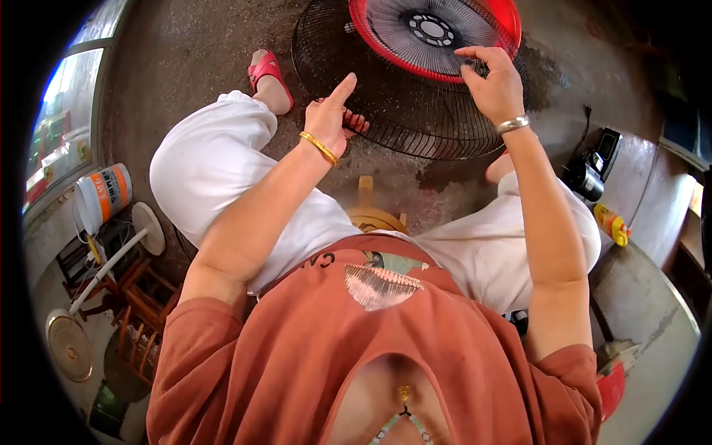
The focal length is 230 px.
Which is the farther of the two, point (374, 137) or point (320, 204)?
point (374, 137)

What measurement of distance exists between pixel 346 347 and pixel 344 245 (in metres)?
0.20

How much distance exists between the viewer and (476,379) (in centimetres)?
14.3

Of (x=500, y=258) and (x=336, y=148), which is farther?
(x=500, y=258)

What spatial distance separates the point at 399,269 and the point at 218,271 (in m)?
0.23

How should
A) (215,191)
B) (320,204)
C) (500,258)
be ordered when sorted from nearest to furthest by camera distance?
(215,191) → (500,258) → (320,204)

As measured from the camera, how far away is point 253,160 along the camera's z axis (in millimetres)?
305

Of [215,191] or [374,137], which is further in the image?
[374,137]

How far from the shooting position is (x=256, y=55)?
442 mm

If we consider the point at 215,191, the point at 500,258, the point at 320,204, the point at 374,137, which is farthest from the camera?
the point at 374,137

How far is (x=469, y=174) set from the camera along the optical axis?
0.67 meters

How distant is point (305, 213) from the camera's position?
35.7 centimetres

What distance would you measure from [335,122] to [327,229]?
0.19 metres

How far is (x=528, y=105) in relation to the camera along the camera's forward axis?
568mm

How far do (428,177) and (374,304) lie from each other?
55.2 cm

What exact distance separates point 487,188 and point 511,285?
1.548ft

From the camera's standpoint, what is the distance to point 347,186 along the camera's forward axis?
711 mm

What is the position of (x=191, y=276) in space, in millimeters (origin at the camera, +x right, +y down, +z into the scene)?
(-214, 60, 206)

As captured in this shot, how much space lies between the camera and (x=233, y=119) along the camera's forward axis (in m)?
0.29

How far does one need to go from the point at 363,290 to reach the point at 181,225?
276 mm

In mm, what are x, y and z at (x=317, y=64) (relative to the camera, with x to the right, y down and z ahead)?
(-154, -457, 513)

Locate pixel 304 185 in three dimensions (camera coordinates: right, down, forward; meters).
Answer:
(-0.082, -0.050, 0.269)

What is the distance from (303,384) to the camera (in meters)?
0.13
